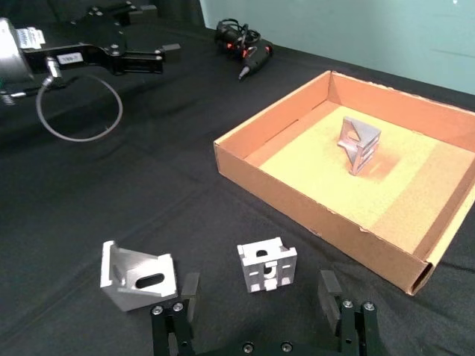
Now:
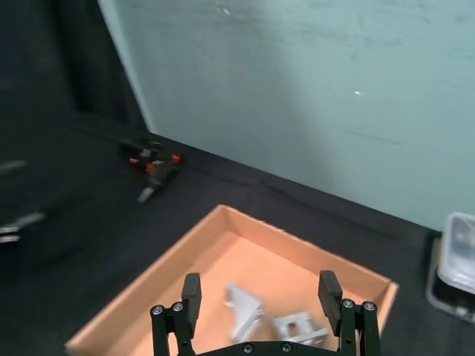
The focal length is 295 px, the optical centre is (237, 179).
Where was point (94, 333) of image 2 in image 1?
[231, 141]
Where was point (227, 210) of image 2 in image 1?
[333, 75]
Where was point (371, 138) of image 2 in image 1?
[458, 56]
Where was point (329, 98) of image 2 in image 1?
[419, 11]
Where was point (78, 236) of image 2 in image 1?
[185, 98]
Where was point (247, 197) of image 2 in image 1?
hidden
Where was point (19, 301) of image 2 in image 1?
[147, 133]
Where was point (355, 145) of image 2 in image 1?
[437, 65]
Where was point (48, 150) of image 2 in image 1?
[139, 43]
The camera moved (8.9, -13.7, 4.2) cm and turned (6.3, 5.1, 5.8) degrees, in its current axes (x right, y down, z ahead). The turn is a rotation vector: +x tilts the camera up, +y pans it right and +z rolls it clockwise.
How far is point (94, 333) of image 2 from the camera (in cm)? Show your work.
Match in image 1: (231, 141)
Lens distortion: small
Without the rotation = (231, 141) rotated by (-6.3, -5.1, -5.8) degrees = (203, 176)
Parallax in y = 176 - 333 = -157 px
Pixels from centre = 176 - 179 = -3 px
Depth = (focal length * move down - pixels from centre * move ahead) / parallax = (295 * (-13.7) - (-3) * 4.2) / (-157) = (-4041.5 - (-12.6)) / (-157) = -4028.9 / (-157) = 25.7 cm
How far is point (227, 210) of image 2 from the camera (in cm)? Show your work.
Match in image 1: (333, 75)
Lens distortion: small
Without the rotation = (333, 75) rotated by (-6.3, -5.1, -5.8) degrees = (293, 105)
Parallax in y = 105 - 210 = -105 px
Pixels from centre = 105 - 179 = -74 px
Depth = (focal length * move down - pixels from centre * move ahead) / parallax = (295 * (-13.7) - (-74) * 4.2) / (-105) = (-4041.5 - (-310.8)) / (-105) = -3730.7 / (-105) = 35.5 cm
